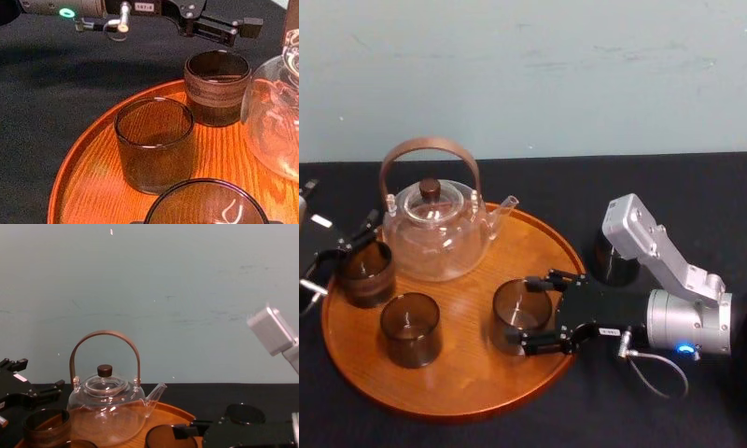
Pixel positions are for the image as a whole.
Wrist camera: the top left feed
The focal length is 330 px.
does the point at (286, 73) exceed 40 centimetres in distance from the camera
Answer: no
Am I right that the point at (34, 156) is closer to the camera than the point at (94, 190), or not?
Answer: no
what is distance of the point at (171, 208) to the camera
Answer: approximately 18.8 centimetres
